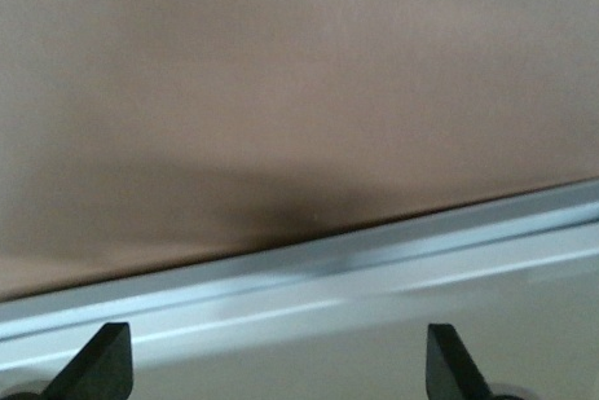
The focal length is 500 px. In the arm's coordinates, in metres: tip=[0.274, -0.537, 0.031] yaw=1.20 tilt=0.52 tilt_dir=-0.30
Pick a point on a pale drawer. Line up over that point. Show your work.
Pale drawer: at (320, 288)
Where the gripper would land: (279, 305)
Gap right in the image ≈ 0.015 m
Gap up in the image ≈ 0.004 m
Image right, in the arm's axes = (cos(yaw), sin(yaw)) = (cos(1.20), sin(1.20)) = (0.362, 0.932)
Image up, in the arm's axes = (-sin(yaw), cos(yaw)) = (-0.932, 0.362)
Move = gap right · image right + gap up · image up = 0.015 · (0.362, 0.932) + 0.004 · (-0.932, 0.362) = (0.002, 0.015) m
New position = tip + move = (0.274, -0.537) + (0.002, 0.015) = (0.276, -0.522) m
Length of the move = √(0.002² + 0.015²) = 0.015 m
Lined up already (within 0.02 m)? 0.015 < 0.02, so yes
